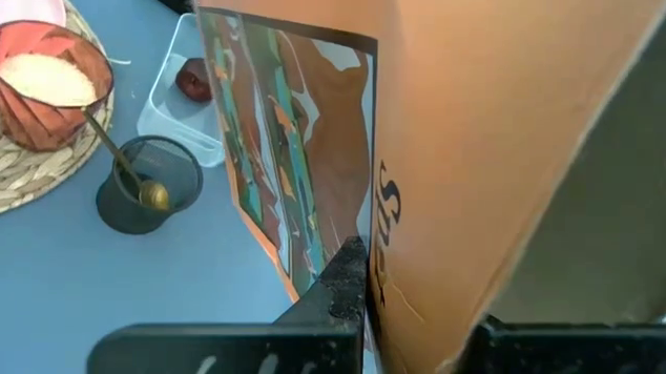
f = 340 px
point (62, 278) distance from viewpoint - 346 millimetres.
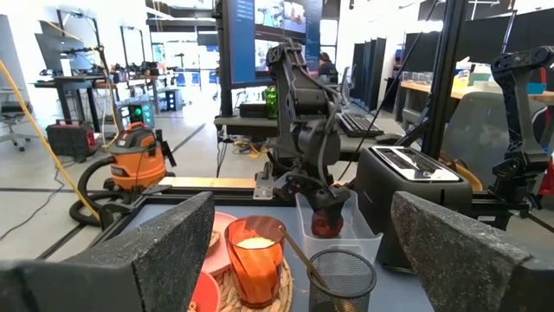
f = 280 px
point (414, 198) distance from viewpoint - 94 millimetres.
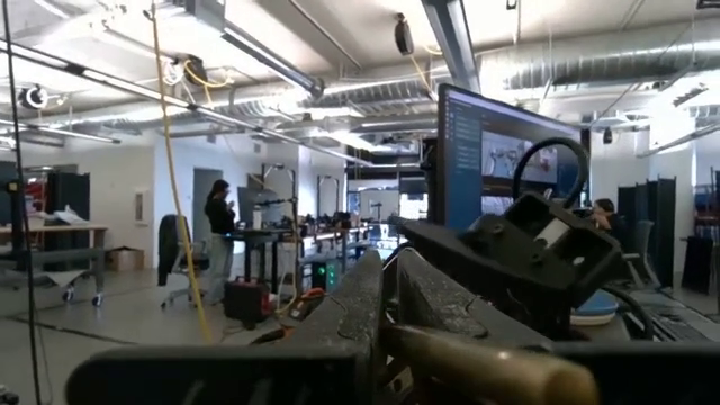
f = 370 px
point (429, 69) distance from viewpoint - 3755 millimetres.
